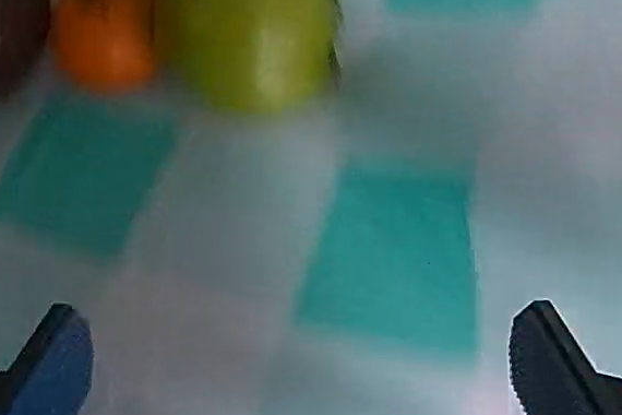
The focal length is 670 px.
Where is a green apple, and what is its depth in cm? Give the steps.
Position in the image: (254, 13)
Opposite edges: (154, 14), (341, 14)
Span in pixels = 341 - 154 = 187 px
True span ≈ 6.7 cm
Depth = focal length × true span / span in pixels = 670 × 6.7 / 187 = 24.0 cm
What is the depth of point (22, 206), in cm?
23.9
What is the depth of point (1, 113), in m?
0.262
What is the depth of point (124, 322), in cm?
21.5
